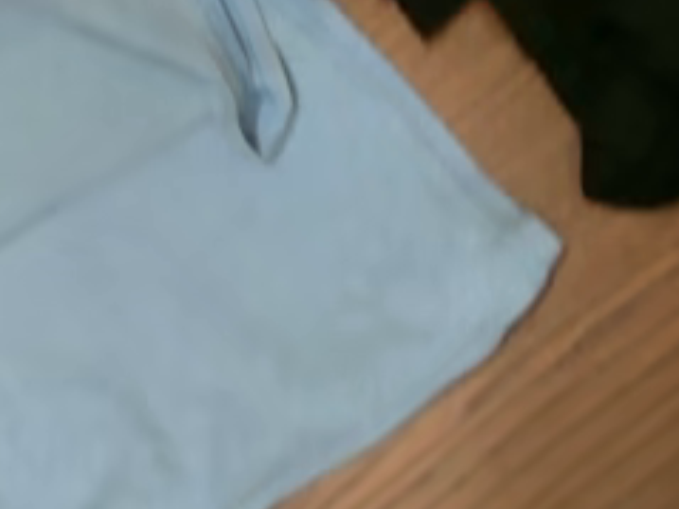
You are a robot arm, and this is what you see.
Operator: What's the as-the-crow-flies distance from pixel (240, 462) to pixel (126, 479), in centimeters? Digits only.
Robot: 5.4
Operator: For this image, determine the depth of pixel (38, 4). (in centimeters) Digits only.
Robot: 42.6
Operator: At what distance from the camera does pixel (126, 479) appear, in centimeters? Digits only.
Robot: 40.0
